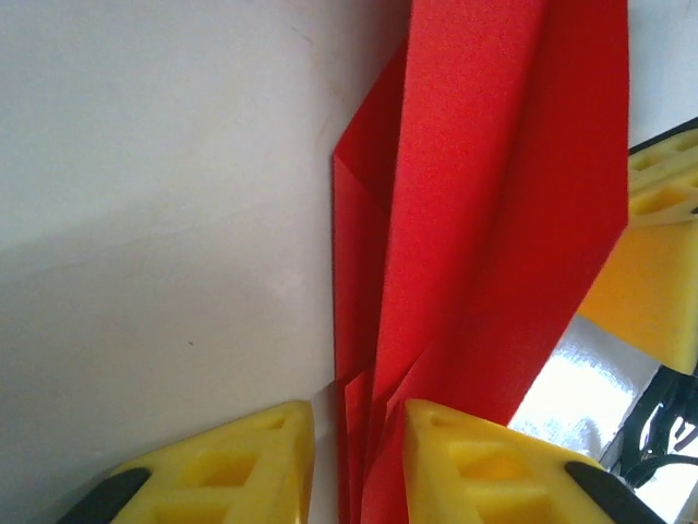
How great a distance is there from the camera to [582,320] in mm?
187

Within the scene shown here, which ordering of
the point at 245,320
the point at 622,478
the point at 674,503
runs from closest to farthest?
the point at 245,320 < the point at 622,478 < the point at 674,503

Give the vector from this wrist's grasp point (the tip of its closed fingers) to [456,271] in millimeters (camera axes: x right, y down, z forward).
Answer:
(22, -33, 1)

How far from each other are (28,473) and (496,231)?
94mm

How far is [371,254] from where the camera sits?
9.0 cm

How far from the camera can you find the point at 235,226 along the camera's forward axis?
0.238 ft

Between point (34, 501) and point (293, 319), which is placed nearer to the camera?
point (34, 501)

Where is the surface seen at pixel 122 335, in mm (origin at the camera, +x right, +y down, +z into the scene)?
(-34, 11, 65)

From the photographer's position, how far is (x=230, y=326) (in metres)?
0.076

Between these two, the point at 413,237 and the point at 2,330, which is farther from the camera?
the point at 413,237

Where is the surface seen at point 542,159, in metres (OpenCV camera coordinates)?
(0.040, -0.021, 0.088)

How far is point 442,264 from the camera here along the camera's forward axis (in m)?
0.091

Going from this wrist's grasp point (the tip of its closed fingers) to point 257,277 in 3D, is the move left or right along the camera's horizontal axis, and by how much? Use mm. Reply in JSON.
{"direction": "left", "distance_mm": 18}

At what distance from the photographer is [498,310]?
0.096 meters

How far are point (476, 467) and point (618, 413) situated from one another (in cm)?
24.6

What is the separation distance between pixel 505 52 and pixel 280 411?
0.082 m

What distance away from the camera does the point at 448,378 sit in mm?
105

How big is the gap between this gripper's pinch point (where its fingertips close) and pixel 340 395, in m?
0.006

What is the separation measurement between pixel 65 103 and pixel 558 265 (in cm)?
8.8

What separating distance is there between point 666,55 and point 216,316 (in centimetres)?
21.4

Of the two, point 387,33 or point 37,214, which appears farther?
point 387,33

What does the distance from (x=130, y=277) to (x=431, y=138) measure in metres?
0.056

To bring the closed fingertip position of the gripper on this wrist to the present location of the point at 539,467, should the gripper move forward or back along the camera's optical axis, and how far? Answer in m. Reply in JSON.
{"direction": "back", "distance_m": 0.031}

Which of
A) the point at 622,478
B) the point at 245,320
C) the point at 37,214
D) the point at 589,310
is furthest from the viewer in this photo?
the point at 622,478

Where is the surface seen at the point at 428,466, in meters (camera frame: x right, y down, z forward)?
(0.012, 0.031, 0.065)

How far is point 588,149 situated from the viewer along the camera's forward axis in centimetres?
8.2

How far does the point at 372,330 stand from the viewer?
0.315 feet
